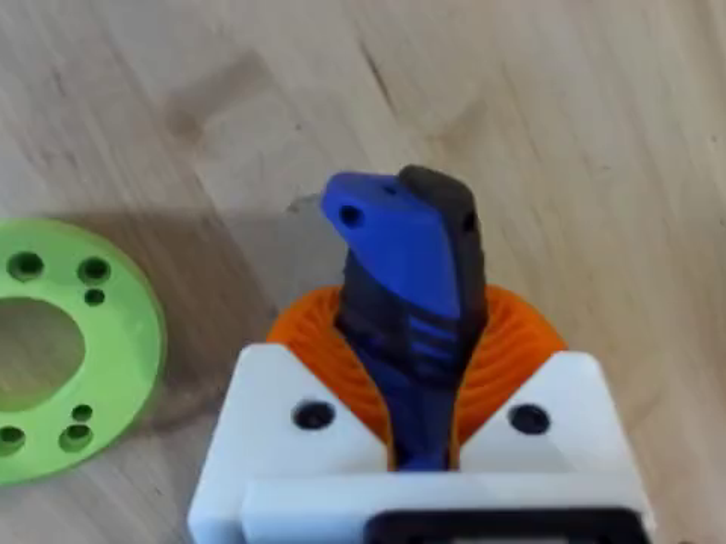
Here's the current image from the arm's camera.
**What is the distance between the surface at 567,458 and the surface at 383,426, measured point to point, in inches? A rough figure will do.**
2 in

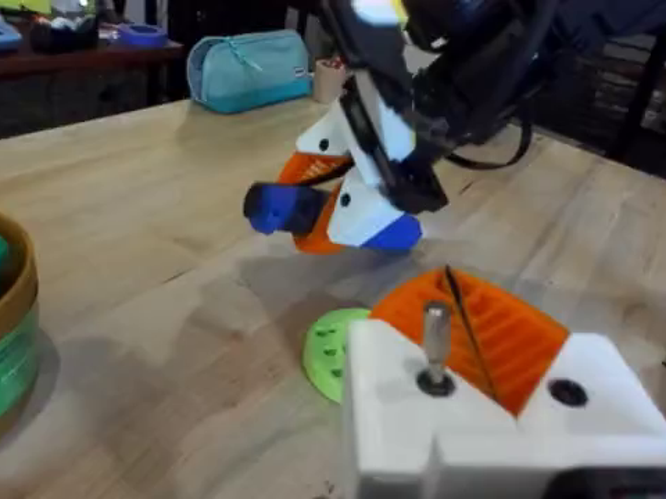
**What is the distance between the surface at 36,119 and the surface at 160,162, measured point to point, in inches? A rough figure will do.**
74 in

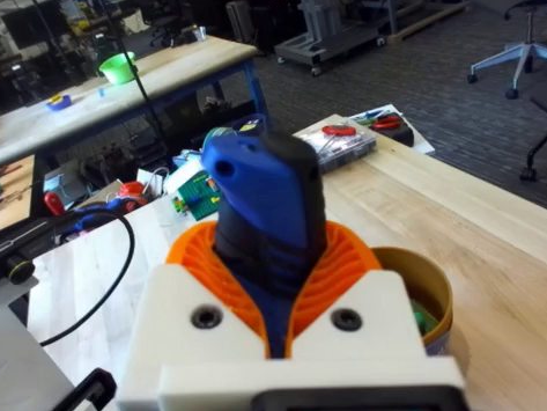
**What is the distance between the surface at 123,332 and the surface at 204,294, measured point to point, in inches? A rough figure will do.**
21 in

